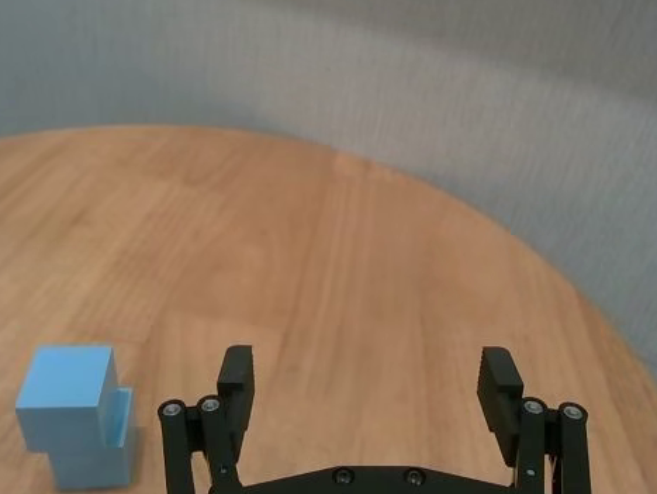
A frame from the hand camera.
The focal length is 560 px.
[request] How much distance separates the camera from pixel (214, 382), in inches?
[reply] Roughly 11.9 in.
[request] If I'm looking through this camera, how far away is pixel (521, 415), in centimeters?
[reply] Its depth is about 13.8 cm.
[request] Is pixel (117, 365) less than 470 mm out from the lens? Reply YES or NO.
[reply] YES
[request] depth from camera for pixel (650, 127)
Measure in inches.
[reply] I'd estimate 16.2 in.
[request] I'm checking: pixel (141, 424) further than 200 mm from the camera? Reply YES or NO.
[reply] YES
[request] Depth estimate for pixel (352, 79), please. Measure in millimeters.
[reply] I'd say 484 mm.
